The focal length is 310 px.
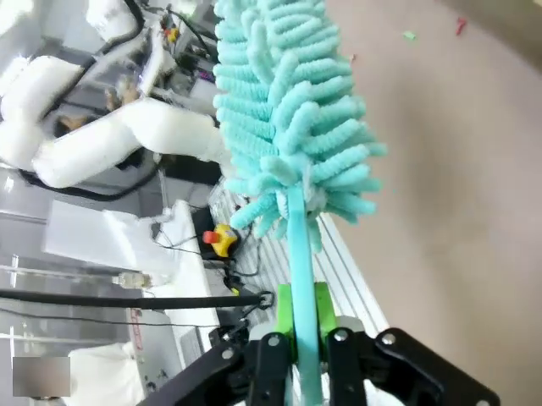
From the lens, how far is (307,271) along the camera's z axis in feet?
0.409

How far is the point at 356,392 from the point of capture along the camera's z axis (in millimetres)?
76

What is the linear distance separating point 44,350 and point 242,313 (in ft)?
6.158

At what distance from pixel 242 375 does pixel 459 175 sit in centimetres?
35.0

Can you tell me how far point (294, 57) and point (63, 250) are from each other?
741 millimetres

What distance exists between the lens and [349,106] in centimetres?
14.0

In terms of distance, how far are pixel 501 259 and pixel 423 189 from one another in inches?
5.38

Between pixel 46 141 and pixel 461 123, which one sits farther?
pixel 46 141

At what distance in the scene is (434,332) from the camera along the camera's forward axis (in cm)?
32.8

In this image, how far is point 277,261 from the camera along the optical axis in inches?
30.97

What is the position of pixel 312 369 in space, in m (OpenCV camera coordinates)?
(0.018, 0.059, 0.104)

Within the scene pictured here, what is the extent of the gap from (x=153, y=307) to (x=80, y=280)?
238.6cm

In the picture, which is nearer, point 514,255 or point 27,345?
point 514,255

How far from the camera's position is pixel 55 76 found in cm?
56.1

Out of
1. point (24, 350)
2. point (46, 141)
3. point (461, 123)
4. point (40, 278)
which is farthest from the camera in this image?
point (40, 278)

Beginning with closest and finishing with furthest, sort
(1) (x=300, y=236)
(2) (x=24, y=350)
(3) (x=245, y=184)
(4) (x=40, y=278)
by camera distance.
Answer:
(1) (x=300, y=236), (3) (x=245, y=184), (2) (x=24, y=350), (4) (x=40, y=278)

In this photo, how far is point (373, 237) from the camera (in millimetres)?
421

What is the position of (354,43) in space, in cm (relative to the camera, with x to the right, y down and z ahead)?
(15.5, -29.2, 46.3)

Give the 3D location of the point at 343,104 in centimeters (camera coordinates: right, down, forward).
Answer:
(3.8, -5.3, 14.1)

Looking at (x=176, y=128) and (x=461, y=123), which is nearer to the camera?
(x=461, y=123)

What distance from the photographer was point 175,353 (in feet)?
3.095

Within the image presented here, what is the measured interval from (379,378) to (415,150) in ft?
1.166

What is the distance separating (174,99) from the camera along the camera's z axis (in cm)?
207.5
